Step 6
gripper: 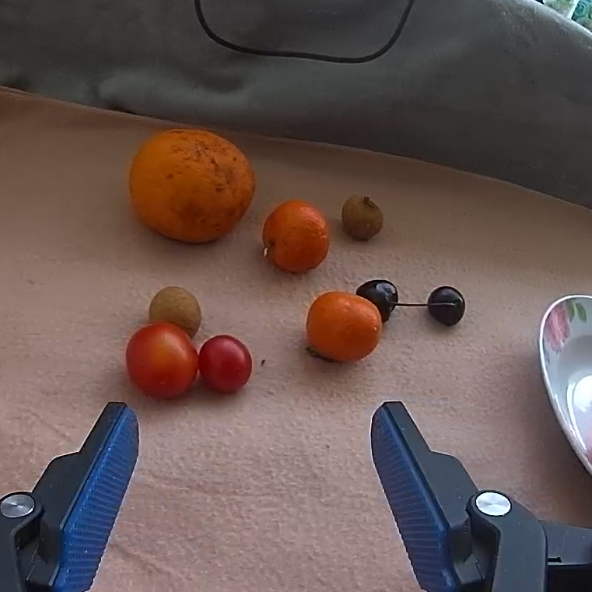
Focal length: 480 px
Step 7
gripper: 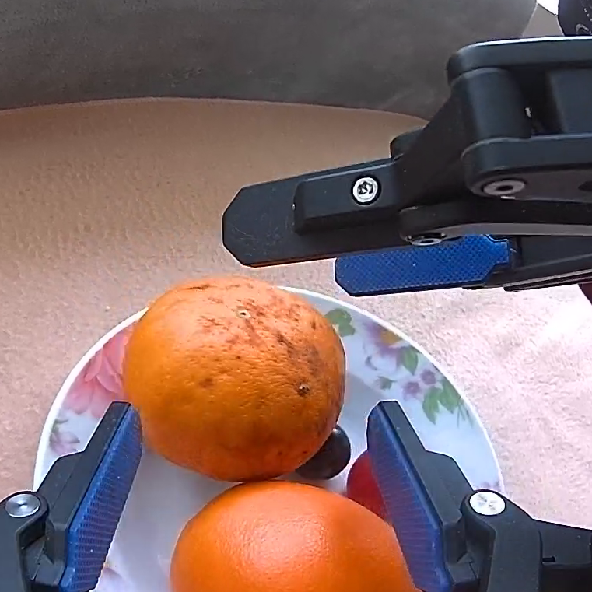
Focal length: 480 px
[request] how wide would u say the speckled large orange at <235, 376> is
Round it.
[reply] I'd estimate 7 centimeters.
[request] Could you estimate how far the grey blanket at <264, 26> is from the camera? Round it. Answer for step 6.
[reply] Estimated at 31 centimeters.
